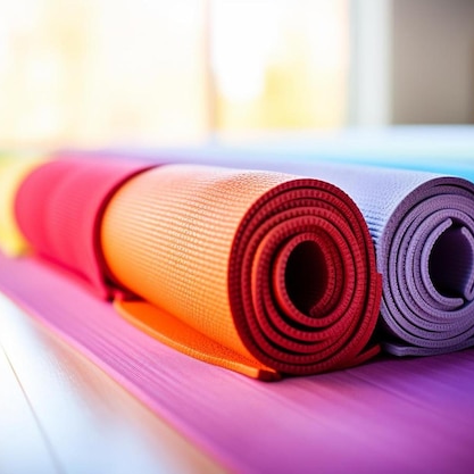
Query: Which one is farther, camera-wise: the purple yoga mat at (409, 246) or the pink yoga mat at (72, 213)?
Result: pink yoga mat
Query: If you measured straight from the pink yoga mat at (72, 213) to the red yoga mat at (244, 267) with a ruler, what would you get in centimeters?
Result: 36.2
